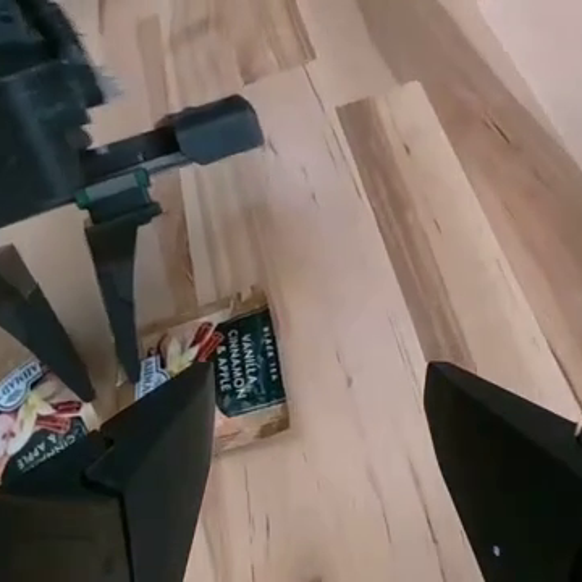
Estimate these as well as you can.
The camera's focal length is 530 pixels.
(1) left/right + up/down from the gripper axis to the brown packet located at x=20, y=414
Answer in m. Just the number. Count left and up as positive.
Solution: 0.126, -0.076
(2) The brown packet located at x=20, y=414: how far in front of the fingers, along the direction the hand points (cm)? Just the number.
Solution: 9.9
